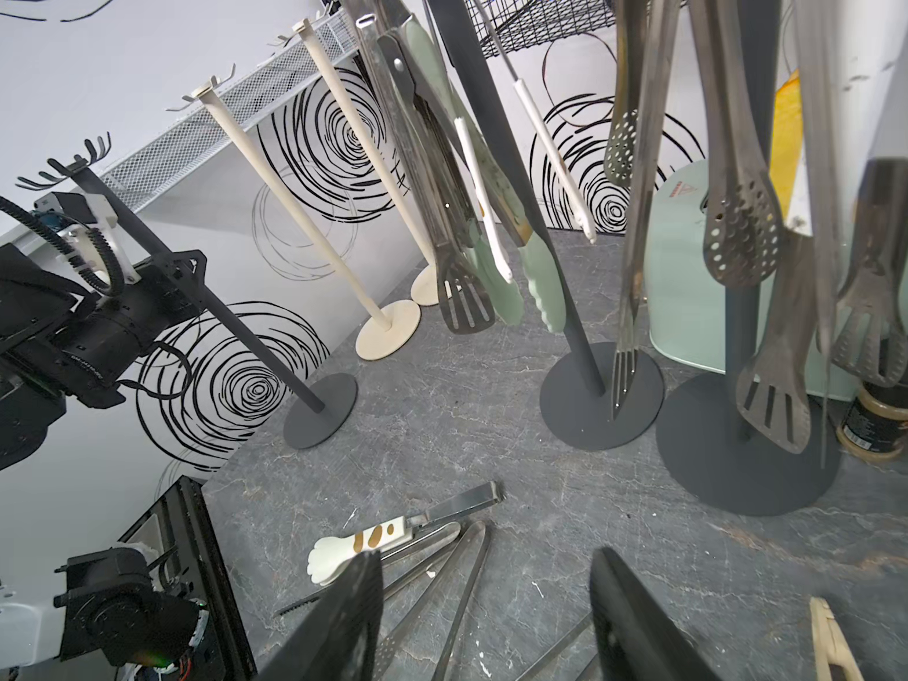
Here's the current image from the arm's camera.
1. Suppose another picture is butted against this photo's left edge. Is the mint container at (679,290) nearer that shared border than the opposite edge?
no
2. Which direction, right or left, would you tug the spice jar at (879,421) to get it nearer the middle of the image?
left
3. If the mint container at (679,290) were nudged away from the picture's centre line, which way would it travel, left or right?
right
